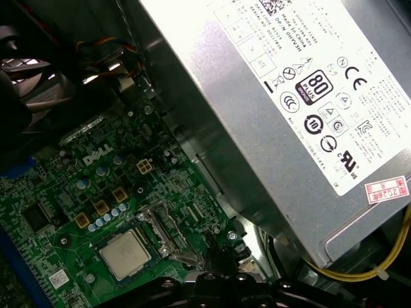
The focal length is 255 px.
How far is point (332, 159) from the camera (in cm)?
8.4
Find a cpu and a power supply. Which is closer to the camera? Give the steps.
Cpu: at (125, 253), depth ~ 20.2 cm
Power supply: at (269, 128), depth ~ 8.4 cm
Comparison: 8.4 < 20.2
Answer: power supply
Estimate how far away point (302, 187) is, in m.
0.08
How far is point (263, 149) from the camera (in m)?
0.08
